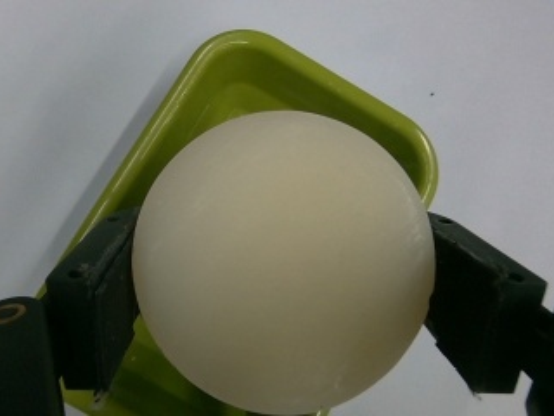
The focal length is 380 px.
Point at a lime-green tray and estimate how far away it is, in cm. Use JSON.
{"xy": [246, 75], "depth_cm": 13.7}
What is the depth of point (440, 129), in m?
0.17
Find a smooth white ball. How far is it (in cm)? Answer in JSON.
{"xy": [284, 247], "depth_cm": 7.2}
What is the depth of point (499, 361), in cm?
7.0
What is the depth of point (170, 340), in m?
0.08
